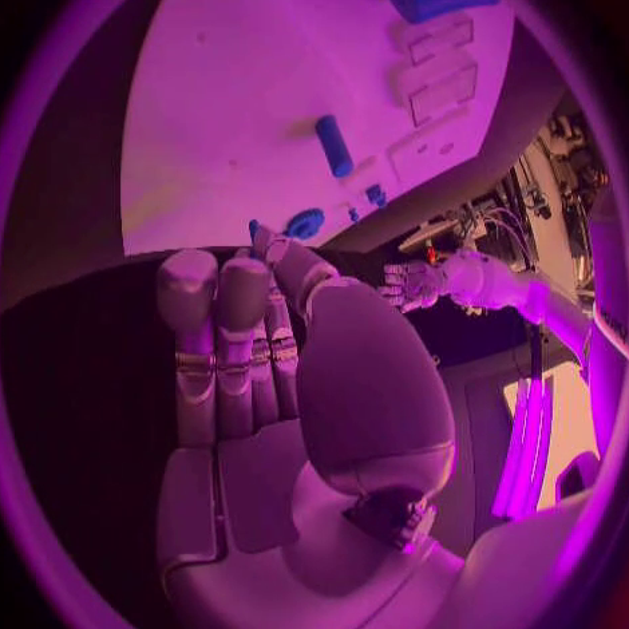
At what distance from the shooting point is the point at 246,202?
0.573 feet

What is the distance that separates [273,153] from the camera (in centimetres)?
12.4

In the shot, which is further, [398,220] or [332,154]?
[398,220]

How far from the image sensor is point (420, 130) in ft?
0.46

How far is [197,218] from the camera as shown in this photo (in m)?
0.15

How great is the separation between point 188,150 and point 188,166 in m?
0.01

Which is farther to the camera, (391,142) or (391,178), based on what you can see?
(391,178)

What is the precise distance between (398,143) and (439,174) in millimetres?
189

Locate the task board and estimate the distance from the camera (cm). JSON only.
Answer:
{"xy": [221, 126], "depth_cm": 8.2}

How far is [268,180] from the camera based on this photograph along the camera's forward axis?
0.507ft

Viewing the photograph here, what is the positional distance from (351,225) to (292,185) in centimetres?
23.4

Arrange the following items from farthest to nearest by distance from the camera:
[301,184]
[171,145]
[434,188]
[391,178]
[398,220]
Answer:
[398,220], [434,188], [391,178], [301,184], [171,145]

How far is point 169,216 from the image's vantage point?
12.8cm

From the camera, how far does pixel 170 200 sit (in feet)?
0.37

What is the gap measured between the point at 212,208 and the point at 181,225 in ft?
0.13

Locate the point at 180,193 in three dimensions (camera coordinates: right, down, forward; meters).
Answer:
(-0.111, -0.081, 0.112)

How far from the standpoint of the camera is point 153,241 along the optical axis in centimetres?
14.5

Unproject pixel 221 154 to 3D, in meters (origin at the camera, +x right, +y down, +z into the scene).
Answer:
(-0.067, -0.093, 0.101)
